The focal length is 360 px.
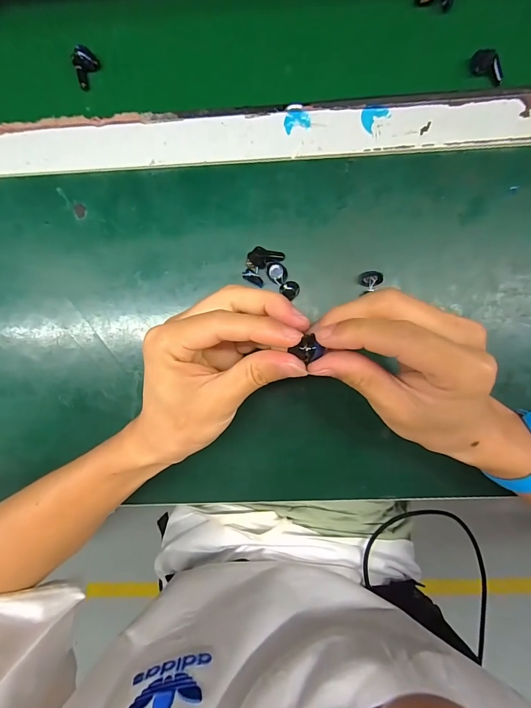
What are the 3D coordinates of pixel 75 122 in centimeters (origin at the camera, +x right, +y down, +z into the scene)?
(-16.9, -20.6, 31.6)

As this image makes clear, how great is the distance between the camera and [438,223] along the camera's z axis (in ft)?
0.99

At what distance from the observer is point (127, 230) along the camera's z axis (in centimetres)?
31.4

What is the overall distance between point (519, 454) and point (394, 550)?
11.71 inches

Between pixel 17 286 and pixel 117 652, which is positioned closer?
pixel 117 652

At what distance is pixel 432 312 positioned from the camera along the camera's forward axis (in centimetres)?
19.1

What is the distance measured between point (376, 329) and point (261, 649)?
26.3 cm

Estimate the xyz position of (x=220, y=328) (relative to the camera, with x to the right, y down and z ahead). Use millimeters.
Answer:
(-24, -14, 191)

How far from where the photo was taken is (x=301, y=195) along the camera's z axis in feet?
1.01

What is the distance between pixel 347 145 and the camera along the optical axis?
30.4 centimetres

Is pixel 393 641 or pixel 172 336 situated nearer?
pixel 172 336

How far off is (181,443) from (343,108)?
0.30m

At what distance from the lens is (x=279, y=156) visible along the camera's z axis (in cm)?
30.7

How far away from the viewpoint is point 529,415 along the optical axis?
9.90 inches

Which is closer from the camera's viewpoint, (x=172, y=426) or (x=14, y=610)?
(x=172, y=426)

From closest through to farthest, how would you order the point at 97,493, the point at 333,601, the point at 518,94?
the point at 97,493 < the point at 518,94 < the point at 333,601

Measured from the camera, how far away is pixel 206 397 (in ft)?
0.69

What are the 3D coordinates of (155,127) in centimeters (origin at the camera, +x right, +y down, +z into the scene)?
(-9.7, -19.9, 31.2)

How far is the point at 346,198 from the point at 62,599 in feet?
1.34

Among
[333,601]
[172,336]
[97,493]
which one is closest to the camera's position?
[172,336]

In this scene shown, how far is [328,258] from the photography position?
30.8 cm

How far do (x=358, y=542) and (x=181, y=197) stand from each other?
1.443 ft

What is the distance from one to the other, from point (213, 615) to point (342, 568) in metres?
0.19
